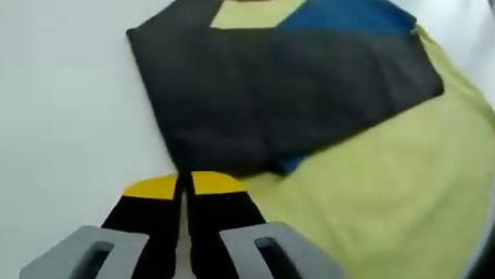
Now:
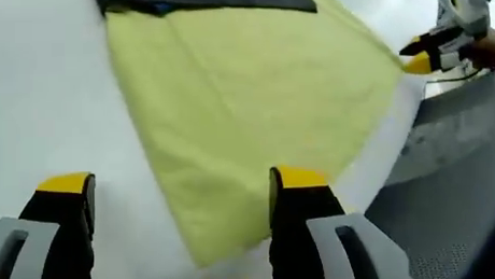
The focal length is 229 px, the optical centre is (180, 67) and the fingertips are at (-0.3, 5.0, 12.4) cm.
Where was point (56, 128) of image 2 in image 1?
out of view
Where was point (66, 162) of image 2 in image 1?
out of view
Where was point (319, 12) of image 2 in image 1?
[445, 91]
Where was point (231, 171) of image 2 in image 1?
out of view
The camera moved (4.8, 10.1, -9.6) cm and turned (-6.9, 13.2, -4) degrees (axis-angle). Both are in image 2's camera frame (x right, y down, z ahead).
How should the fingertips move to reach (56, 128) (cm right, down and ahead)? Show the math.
Match in image 1: out of view, so can't triangulate
Depth by eye ~ 14.6 cm
Right of the camera ~ -9.1 cm
Down from the camera ~ 4.5 cm
Offset = (right, down, depth) - fingertips = (-9.1, 4.5, 14.6) - (-0.3, 5.0, 12.4) = (-8.8, -0.5, 2.2) cm
Between the fingers? no
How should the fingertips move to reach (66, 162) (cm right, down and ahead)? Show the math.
Match in image 1: out of view, so can't triangulate
Depth by eye ~ 13.3 cm
Right of the camera ~ -7.8 cm
Down from the camera ~ 6.5 cm
Offset = (right, down, depth) - fingertips = (-7.8, 6.5, 13.3) - (-0.3, 5.0, 12.4) = (-7.5, 1.5, 0.9) cm
Between the fingers? no
